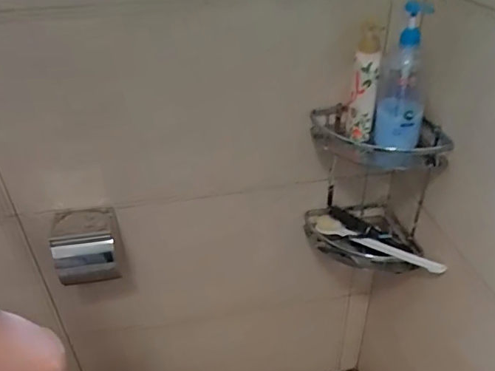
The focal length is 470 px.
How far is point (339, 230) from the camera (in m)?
0.998
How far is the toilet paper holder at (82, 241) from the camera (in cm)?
95.5
